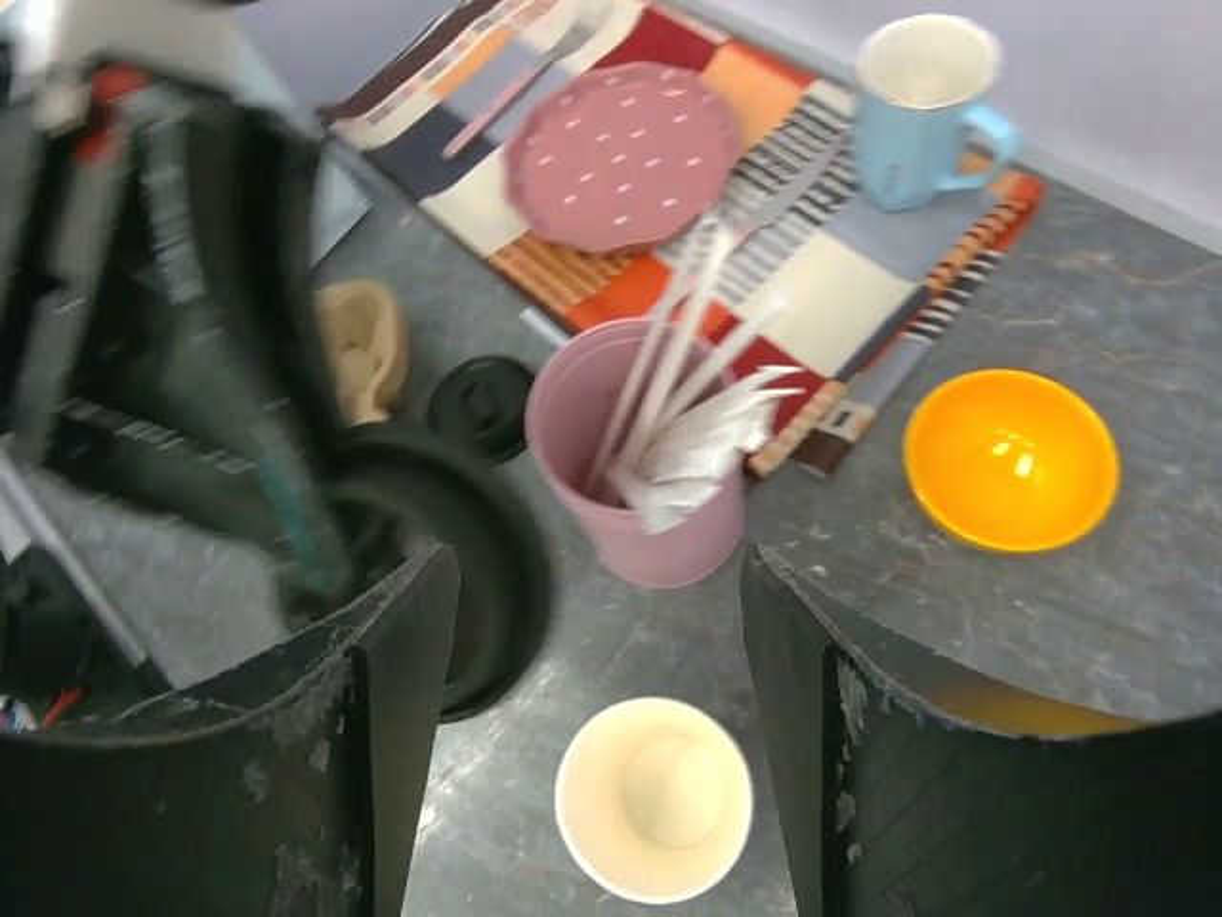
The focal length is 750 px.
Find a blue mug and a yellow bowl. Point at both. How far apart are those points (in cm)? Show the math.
Blue mug: at (927, 67), depth ≈ 48.8 cm
Yellow bowl: at (1012, 463), depth ≈ 45.3 cm
Gap across the image ≈ 26.3 cm
Depth gap = 48.8 - 45.3 = 3.5 cm
Straight-line distance = √(gap across the image² + depth gap²) = √(26.3² + 3.5²) = 26.5 cm
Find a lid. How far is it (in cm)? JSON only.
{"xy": [478, 405], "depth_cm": 54.7}
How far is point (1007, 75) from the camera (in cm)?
55.5
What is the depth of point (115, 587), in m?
0.561
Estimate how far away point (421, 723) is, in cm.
11.6
